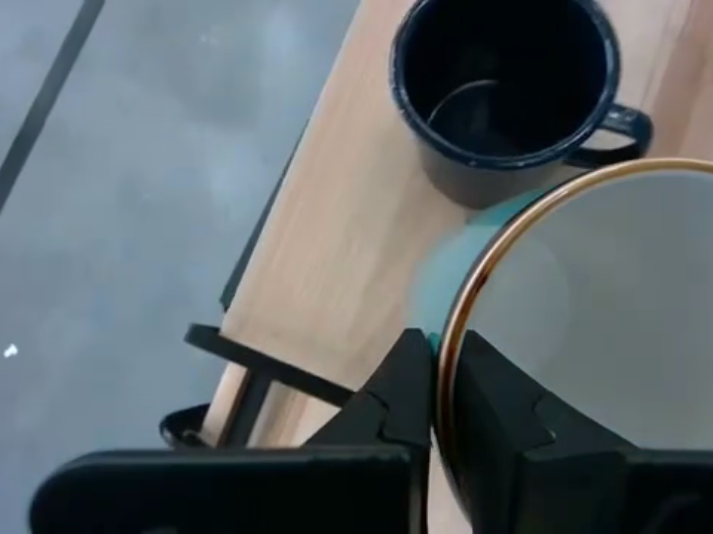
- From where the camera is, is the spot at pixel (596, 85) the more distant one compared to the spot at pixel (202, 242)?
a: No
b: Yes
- a
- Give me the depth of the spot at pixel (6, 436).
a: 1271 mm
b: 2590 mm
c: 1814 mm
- a
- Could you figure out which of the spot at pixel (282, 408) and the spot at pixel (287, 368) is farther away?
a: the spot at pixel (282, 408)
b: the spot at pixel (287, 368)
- a
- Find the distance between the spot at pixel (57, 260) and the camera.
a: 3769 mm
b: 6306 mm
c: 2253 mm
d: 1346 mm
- d
